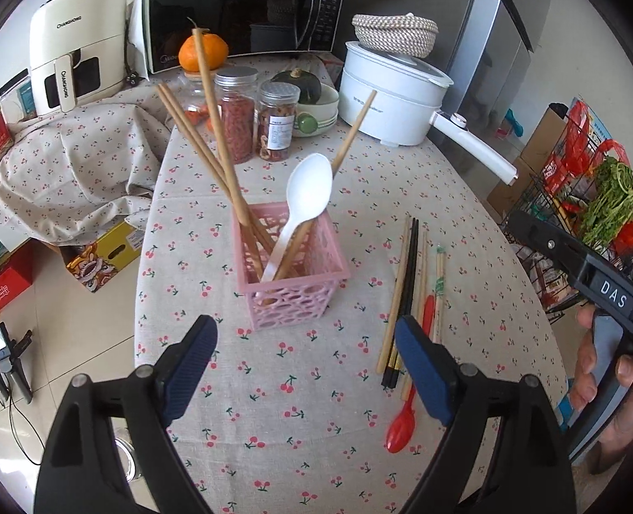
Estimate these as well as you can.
[request] Depth estimate for the red spoon @ 403,425, please.
[reply] about 7.6 in
[request] How far from the camera would you say the spot at 252,411 is?
[reply] about 7.6 in
[request] Give me the depth of the spot at 481,333.
[reply] about 10.8 in
[request] In this picture, how far from the camera is the spot at 463,196?
[reply] about 17.2 in
[request] For this photo, is the spot at 174,327 or the spot at 169,67 closer to the camera?
[reply] the spot at 174,327
[request] Can you tell me which is farther away, the spot at 474,299 or the spot at 239,341?
[reply] the spot at 474,299
